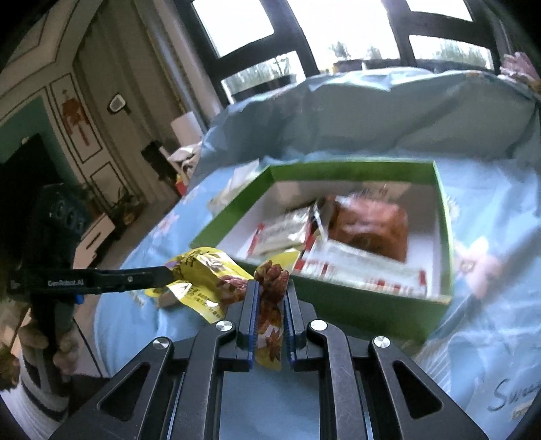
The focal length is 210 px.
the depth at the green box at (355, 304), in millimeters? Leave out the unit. 138
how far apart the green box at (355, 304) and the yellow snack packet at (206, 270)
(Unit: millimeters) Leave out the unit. 114
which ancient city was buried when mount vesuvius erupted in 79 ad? pompeii was buried by the eruption, along with nearby towns like herculaneum.
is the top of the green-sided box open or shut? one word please open
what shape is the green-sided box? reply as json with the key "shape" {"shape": "rectangular"}
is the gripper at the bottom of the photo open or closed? closed on a packet
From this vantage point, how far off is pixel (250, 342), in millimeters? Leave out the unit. 70
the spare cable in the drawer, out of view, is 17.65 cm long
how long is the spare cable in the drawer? 17.65 cm
